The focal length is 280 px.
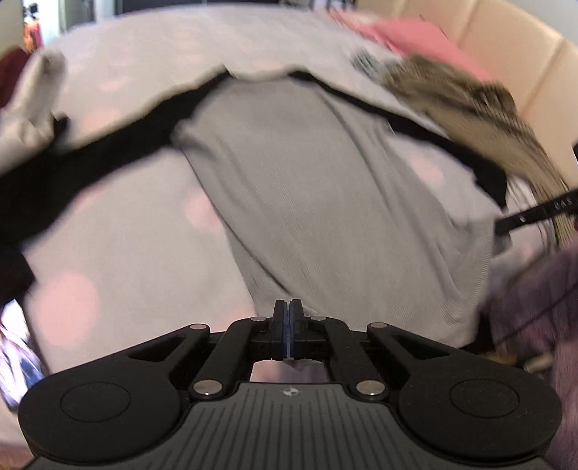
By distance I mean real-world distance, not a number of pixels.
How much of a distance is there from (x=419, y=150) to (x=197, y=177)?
37.3cm

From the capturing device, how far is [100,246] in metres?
0.233

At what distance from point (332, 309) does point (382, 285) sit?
6.2 centimetres

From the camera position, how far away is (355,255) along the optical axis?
0.914ft

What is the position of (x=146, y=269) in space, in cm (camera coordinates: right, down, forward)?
(-13.1, 3.2, 23.1)

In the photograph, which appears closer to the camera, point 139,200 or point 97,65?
point 139,200

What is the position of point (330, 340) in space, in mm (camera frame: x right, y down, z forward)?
(14, 35, 86)

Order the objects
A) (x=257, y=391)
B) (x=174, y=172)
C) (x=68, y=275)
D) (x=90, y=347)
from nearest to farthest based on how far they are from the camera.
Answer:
(x=257, y=391)
(x=90, y=347)
(x=68, y=275)
(x=174, y=172)

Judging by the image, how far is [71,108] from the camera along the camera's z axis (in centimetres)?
36.4

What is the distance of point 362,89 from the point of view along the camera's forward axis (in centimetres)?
55.9

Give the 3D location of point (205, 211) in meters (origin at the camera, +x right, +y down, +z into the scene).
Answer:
(-0.087, -0.025, 0.281)

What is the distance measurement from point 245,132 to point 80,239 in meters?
0.255

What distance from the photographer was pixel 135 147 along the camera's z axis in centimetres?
30.8

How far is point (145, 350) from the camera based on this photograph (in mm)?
73

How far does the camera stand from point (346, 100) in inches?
18.83

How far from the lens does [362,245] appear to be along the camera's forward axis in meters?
0.289

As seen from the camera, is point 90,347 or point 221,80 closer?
point 90,347

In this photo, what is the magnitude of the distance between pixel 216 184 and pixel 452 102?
555mm

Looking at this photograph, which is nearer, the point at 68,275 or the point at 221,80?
the point at 68,275

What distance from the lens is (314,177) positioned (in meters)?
0.333

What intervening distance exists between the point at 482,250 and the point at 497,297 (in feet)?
0.227

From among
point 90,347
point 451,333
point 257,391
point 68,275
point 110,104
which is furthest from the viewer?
point 110,104

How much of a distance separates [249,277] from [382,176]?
0.754 feet
